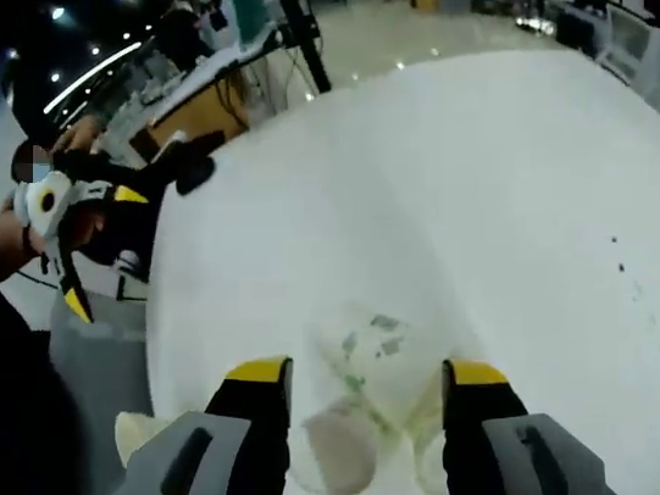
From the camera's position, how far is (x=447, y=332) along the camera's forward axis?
0.187m

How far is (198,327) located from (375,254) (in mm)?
226

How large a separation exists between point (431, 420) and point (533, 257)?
0.170 meters

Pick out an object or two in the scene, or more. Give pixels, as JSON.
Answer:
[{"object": "lone cup", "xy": [139, 435]}, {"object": "pole", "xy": [299, 23]}]

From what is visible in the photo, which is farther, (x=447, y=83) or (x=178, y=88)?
(x=178, y=88)

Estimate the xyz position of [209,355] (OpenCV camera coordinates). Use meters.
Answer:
(-0.140, 0.120, 0.252)

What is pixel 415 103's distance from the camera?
0.344m

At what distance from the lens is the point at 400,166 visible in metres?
0.287

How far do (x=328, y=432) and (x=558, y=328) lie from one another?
0.215 m

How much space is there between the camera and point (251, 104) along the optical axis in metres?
1.643

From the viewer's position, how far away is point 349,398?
0.617 feet

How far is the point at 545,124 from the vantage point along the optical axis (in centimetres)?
24.6

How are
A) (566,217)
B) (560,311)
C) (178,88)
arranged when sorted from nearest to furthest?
(560,311), (566,217), (178,88)

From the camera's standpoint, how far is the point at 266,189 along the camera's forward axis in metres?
0.346

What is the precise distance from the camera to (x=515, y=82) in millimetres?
311

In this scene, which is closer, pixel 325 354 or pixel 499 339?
pixel 499 339

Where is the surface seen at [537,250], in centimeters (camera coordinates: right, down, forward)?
(19.2, 0.3, 18.5)

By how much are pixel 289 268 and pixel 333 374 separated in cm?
11.7
